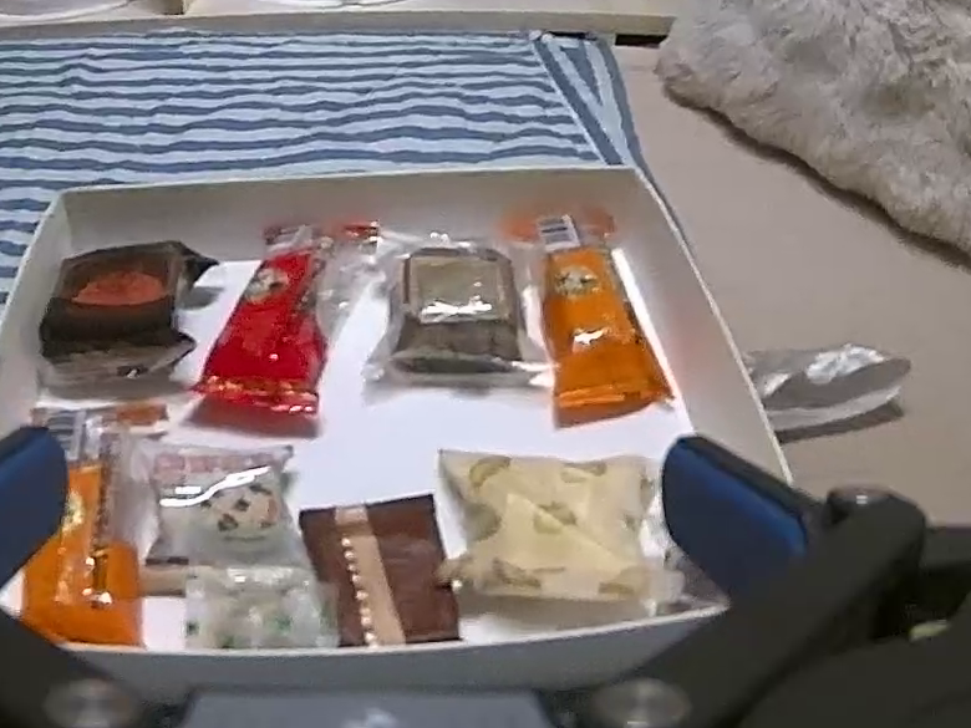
Input: What camera-frame translation would place the red snack packet at pixel (268,361) exactly where the white shallow box at pixel (379,439) is (left/right, up/down, forward/back)? Round it.
Output: right by 5 cm; down by 3 cm; back by 1 cm
Input: width of the red snack packet less than 8 cm? (yes/no)
Output: yes
